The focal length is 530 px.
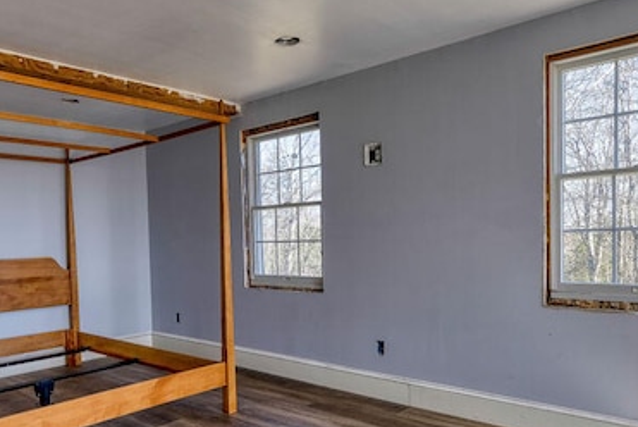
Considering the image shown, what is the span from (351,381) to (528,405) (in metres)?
1.35

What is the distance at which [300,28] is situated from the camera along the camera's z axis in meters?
3.30

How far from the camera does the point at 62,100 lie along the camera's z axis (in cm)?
438

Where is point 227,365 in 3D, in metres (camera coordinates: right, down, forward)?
(-0.66, 1.09, 3.63)

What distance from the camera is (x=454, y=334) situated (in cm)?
363

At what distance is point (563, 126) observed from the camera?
3.37 m

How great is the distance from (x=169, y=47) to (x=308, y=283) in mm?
2207

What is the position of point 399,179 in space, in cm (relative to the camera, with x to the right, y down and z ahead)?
(58, -23, 397)

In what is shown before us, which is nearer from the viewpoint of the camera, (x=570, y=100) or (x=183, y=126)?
(x=570, y=100)

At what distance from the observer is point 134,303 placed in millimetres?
5743

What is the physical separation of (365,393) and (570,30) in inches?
110

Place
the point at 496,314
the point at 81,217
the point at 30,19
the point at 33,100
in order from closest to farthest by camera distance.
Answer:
the point at 30,19
the point at 496,314
the point at 33,100
the point at 81,217

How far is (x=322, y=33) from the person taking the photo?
3.41m

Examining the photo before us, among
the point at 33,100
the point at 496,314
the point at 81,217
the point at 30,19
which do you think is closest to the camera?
the point at 30,19

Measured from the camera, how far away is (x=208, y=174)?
208 inches

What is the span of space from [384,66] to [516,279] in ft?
5.97

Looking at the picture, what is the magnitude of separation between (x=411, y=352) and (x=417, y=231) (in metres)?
0.88

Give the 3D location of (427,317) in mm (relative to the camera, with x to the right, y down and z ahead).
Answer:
(760, 751, 3768)

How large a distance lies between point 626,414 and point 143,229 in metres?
4.83

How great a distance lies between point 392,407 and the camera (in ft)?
12.4

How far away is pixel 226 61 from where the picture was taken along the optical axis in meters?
3.82

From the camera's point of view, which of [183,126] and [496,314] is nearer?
[496,314]

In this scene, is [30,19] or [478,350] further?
[478,350]
